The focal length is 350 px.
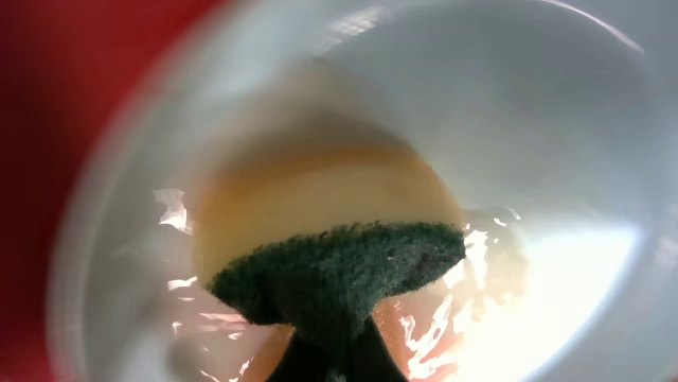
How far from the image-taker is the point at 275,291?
0.08 m

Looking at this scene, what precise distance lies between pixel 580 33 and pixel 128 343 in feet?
0.46

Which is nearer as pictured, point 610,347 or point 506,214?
point 506,214

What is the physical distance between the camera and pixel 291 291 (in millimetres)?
78

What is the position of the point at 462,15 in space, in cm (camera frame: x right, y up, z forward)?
(2.7, 3.9, 7.5)

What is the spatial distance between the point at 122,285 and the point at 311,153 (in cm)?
5.8

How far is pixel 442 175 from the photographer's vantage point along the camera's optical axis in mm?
92

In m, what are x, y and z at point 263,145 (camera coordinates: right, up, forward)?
(-0.018, 0.011, 0.081)

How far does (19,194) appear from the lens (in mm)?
73

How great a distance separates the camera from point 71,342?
8.7 cm

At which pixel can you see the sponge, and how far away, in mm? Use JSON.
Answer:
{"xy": [339, 270], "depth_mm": 75}

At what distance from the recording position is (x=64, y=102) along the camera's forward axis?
2.75 inches

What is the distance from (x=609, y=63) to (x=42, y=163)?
0.447 ft

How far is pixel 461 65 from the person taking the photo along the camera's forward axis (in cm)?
7.9

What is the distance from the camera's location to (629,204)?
108 mm

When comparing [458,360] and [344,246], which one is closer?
[344,246]

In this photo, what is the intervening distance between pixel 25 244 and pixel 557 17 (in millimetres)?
132

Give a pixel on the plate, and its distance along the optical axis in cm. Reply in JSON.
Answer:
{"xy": [551, 118], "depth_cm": 9.0}

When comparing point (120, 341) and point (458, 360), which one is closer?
point (120, 341)
